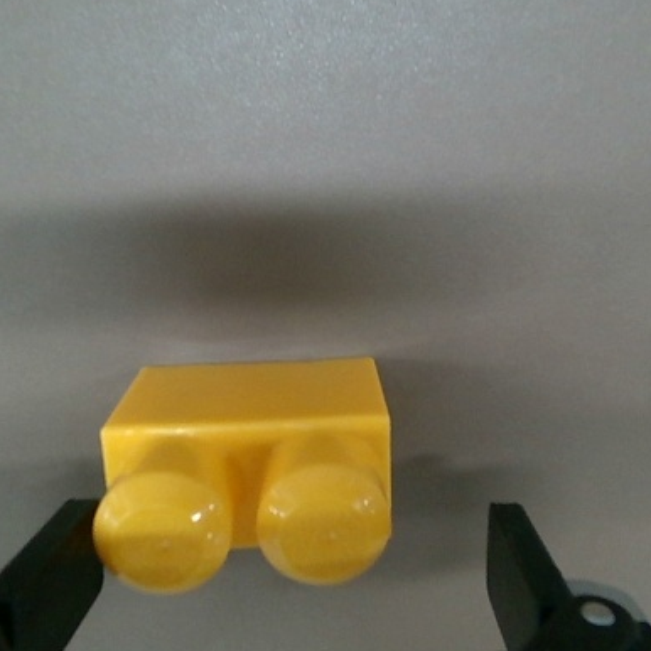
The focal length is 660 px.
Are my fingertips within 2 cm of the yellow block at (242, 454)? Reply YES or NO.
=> NO.
